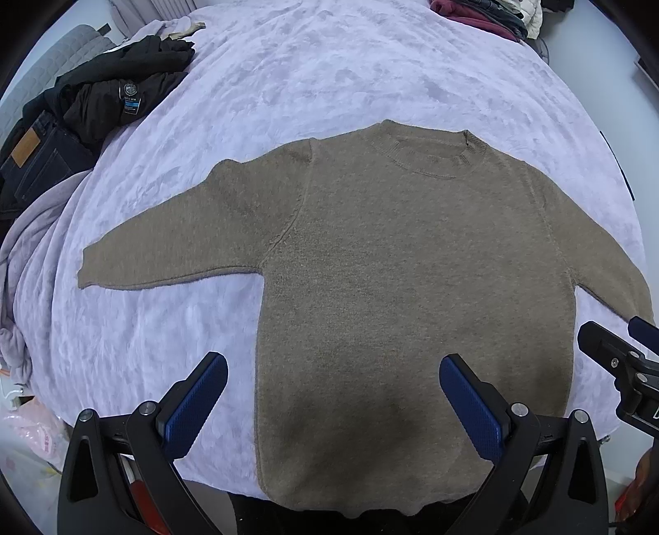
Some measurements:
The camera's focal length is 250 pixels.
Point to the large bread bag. This image doesn't seem to have a large bread bag in it.
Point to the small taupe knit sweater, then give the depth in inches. column 412, row 268, 10.4 in
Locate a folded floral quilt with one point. I can't spot any folded floral quilt.
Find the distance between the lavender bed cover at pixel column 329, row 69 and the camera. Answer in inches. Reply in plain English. Measured from the camera, the lavender bed cover at pixel column 329, row 69 is 13.6 in away.
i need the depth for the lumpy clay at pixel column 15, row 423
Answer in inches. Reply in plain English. I can't see the lumpy clay here.
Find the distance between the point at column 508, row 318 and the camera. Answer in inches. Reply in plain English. The point at column 508, row 318 lies at roughly 9.4 in from the camera.
